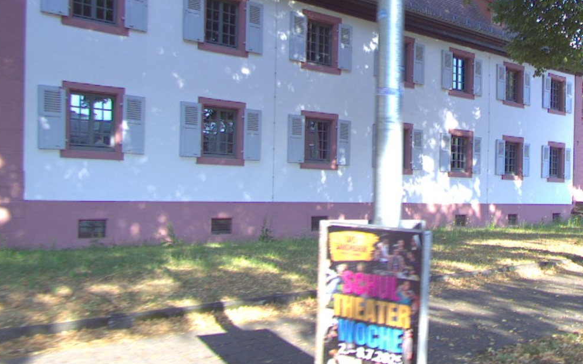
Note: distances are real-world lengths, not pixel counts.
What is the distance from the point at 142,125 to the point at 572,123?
19.3 metres

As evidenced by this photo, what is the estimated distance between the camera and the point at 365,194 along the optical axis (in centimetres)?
1876

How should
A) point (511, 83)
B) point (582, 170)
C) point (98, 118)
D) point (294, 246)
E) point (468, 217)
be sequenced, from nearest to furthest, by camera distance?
point (294, 246) → point (98, 118) → point (468, 217) → point (511, 83) → point (582, 170)

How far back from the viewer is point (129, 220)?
1483 centimetres

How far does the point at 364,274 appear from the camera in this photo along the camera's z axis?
794cm

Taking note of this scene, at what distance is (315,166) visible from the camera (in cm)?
1772

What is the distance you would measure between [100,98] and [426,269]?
505 inches

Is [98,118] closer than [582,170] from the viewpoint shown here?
Yes

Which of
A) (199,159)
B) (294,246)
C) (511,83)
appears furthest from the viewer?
(511,83)

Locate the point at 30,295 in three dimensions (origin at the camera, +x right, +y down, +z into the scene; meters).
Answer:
(-2.66, 1.14, 6.49)

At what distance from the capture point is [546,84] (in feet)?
78.6

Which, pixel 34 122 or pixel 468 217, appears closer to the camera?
pixel 34 122

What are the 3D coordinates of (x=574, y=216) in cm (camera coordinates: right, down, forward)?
(1076, 127, 2086)

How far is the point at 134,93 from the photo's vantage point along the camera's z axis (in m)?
15.0

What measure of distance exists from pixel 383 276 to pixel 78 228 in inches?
355

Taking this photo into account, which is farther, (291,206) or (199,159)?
(291,206)

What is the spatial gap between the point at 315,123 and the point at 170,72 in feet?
21.2

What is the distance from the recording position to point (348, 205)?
1833 cm

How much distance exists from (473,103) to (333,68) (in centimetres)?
658

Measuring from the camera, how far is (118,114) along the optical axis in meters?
14.8

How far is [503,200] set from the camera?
22437mm

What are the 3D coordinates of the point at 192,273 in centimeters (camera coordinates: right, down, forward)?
(-129, 118, 806)

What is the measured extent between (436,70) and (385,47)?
18116 millimetres
